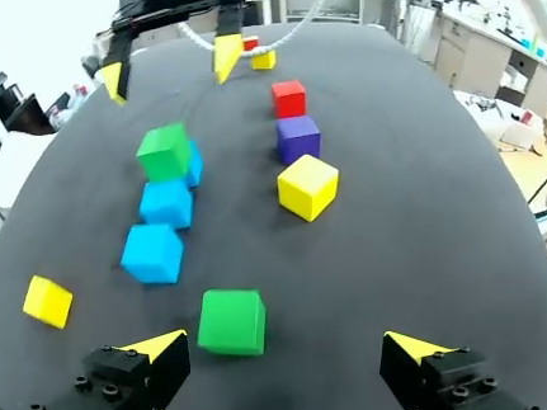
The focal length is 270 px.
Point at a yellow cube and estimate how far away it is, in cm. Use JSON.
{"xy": [310, 182], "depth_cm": 17.8}
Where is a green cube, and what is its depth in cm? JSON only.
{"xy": [234, 314], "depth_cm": 13.5}
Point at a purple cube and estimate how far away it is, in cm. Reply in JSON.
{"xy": [298, 133], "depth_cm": 20.7}
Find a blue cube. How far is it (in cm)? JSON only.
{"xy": [154, 248], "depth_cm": 15.9}
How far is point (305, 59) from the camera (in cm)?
37.2
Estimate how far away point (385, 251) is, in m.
0.180
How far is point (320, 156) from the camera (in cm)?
23.4
